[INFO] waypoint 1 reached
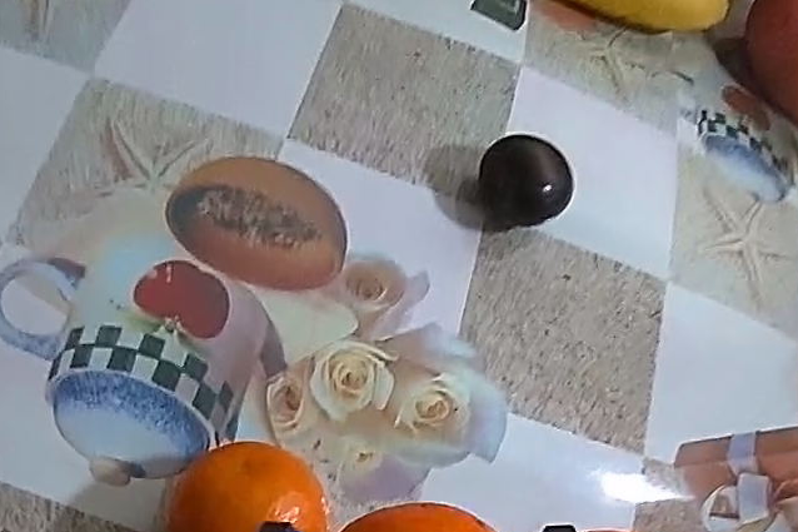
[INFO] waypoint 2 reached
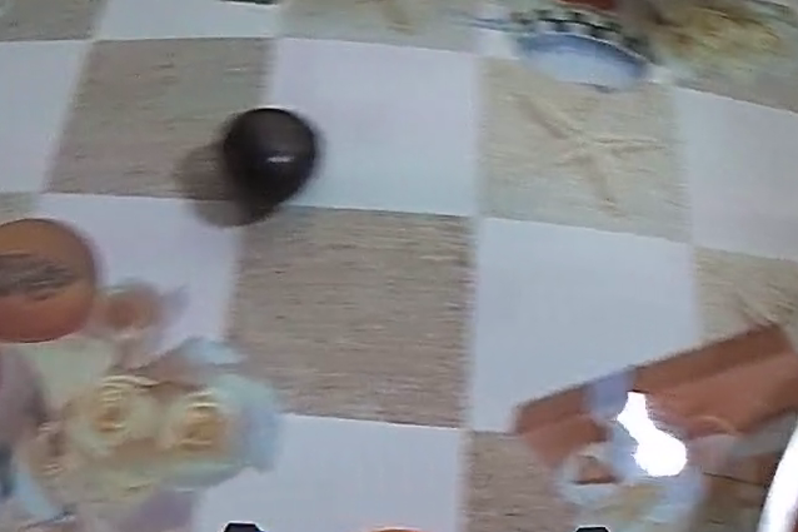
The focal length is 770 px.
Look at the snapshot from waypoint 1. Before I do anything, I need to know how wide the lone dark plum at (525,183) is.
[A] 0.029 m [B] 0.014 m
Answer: A
